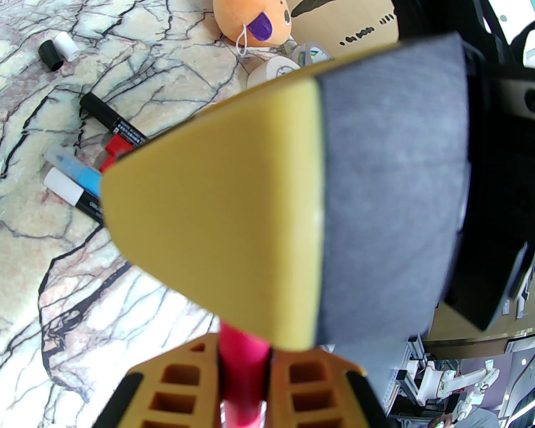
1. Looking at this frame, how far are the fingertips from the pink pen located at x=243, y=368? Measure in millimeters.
Approximately 27 millimeters.
